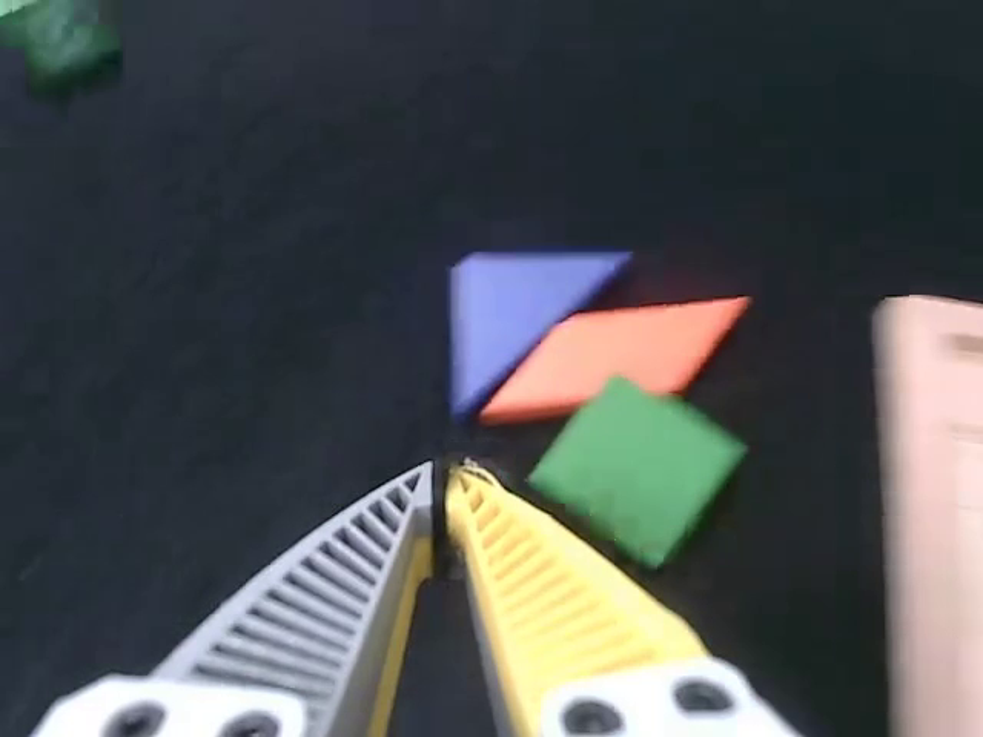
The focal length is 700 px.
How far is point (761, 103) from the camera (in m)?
0.221
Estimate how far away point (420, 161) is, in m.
0.214
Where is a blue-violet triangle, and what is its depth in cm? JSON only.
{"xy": [516, 317], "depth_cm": 18.0}
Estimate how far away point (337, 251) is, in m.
0.201
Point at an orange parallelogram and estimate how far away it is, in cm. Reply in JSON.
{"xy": [615, 358], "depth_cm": 17.5}
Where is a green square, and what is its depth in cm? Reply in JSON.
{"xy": [639, 469], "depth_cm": 16.0}
